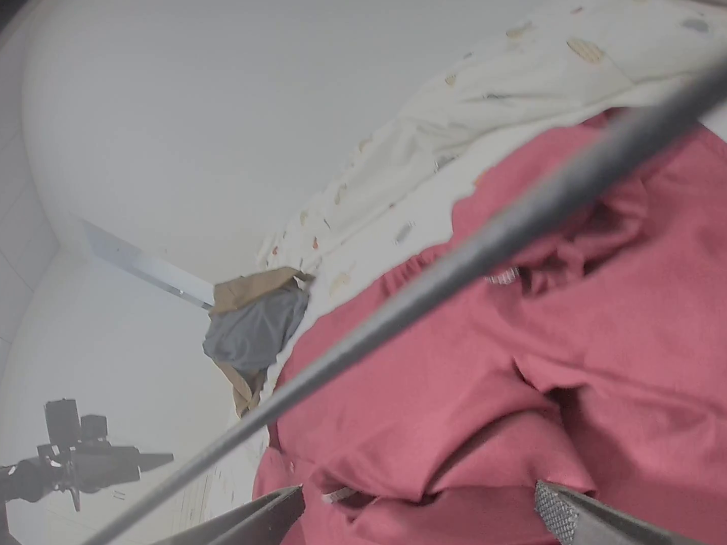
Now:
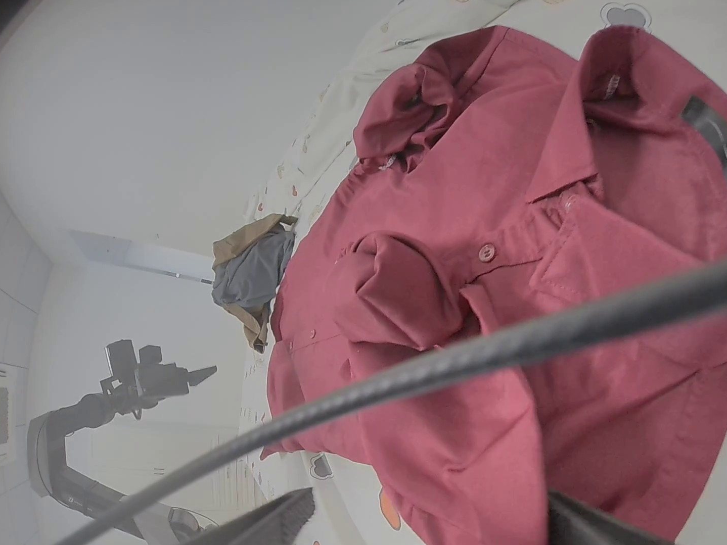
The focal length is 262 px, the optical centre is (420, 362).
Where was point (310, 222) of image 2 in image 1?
[333, 295]
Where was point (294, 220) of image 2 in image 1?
[311, 279]
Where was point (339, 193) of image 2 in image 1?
[388, 279]
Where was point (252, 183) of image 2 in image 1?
[271, 222]
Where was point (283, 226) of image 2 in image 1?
[297, 282]
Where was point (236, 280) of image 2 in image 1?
[233, 336]
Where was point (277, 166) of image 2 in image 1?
[301, 212]
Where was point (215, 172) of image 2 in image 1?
[235, 202]
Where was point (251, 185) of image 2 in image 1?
[270, 224]
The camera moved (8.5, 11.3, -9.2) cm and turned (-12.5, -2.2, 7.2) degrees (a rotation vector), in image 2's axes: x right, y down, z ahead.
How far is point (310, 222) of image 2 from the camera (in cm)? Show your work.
Match in image 1: (333, 295)
Lens distortion: too large to triangulate
Estimated depth ≈ 56.1 cm
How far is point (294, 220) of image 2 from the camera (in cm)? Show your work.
Match in image 1: (311, 279)
Lens distortion: too large to triangulate
Estimated depth ≈ 71.8 cm
